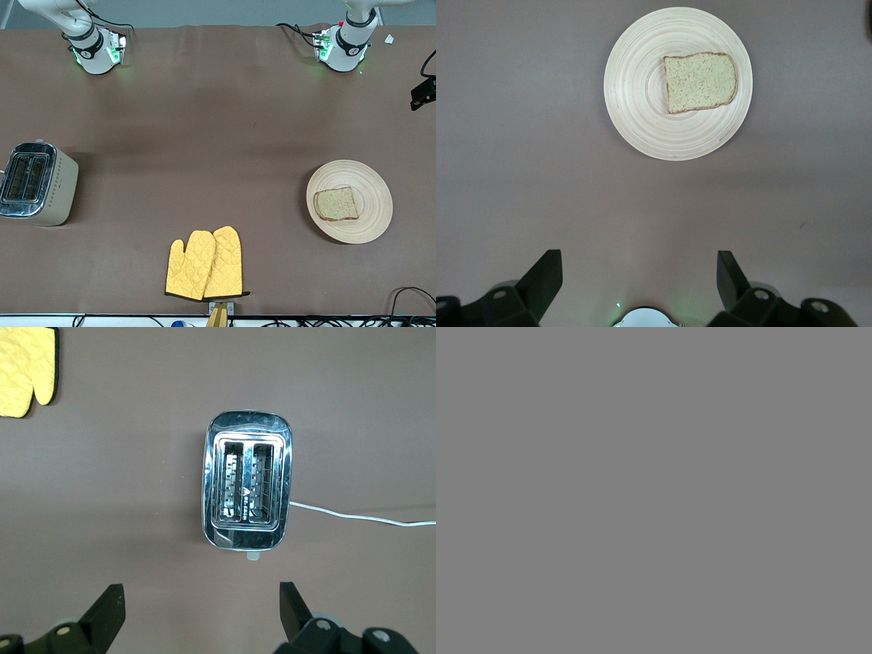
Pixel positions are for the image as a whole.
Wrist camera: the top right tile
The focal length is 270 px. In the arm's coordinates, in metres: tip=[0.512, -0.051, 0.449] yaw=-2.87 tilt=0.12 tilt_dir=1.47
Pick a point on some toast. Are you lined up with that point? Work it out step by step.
Toast: at (699, 82)
Spot straight below the gripper: (660, 156)
Offset right in the picture ≈ 0.082 m
Offset up in the picture ≈ 0.153 m
Picture right, in the arm's axes = (cos(yaw), sin(yaw)) = (cos(-2.87), sin(-2.87)) = (-0.963, -0.268)
Picture up, in the arm's axes = (-sin(yaw), cos(yaw)) = (0.268, -0.963)
Move = offset right * picture right + offset up * picture up = 0.082 * (-0.963, -0.268) + 0.153 * (0.268, -0.963) = (-0.038, -0.169) m
Target = tip + move = (0.512, -0.051) + (-0.038, -0.169) = (0.474, -0.220) m
Length of the move = sqrt((-0.038)^2 + (-0.169)^2) = 0.173 m
Lined up (within 0.02 m)? 0.173 >= 0.02, so no
